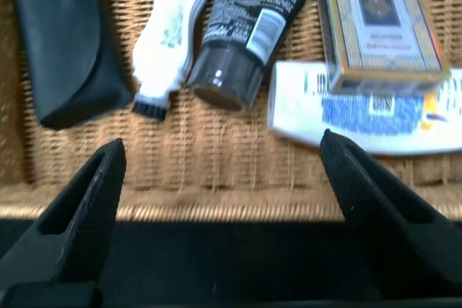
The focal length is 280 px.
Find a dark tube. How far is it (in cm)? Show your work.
Location: (241, 47)
Endpoints: (207, 27), (271, 59)
Apparent size = sqrt((271 - 207)^2 + (59 - 27)^2) = 72 px
Real size ≈ 5.0 cm
Distance from the camera = focal length * real size / apparent size = 280 * 5.0 / 72 = 19.4 cm
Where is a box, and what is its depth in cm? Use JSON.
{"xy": [381, 39], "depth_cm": 16.5}
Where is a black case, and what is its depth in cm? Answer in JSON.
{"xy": [64, 59], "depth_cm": 20.2}
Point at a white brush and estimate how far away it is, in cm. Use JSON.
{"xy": [163, 51], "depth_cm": 20.6}
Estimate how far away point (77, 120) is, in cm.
22.3
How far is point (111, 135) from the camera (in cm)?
23.5
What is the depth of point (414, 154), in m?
0.190
